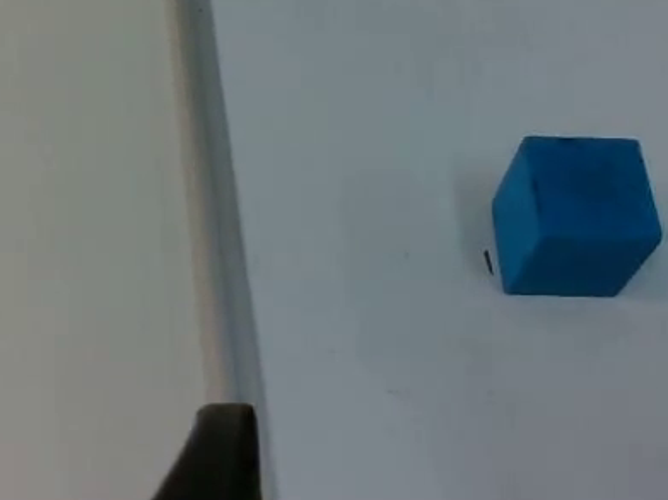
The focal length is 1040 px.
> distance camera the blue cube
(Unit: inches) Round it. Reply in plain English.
From the lens, the blue cube is about 16 inches away.
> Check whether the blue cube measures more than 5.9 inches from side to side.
no
